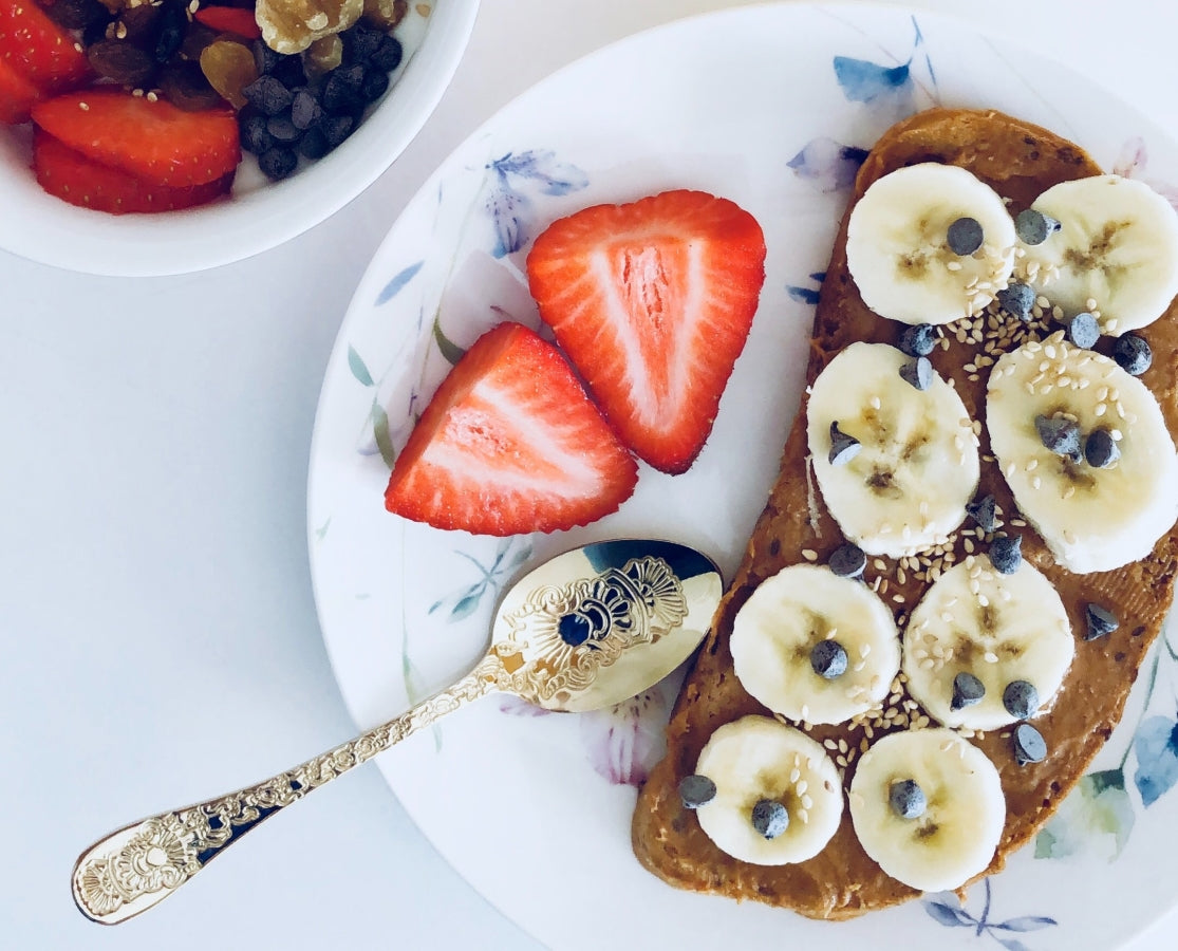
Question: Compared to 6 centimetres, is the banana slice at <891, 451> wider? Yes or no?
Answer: no

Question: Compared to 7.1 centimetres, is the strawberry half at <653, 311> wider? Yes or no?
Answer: no

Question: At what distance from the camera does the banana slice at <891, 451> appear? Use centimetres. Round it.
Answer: 28 centimetres

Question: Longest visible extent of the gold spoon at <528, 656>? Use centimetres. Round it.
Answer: 14 centimetres

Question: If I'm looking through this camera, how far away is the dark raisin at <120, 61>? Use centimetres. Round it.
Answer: 24 centimetres

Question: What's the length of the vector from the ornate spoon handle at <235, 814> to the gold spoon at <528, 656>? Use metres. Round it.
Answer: 0.06 metres

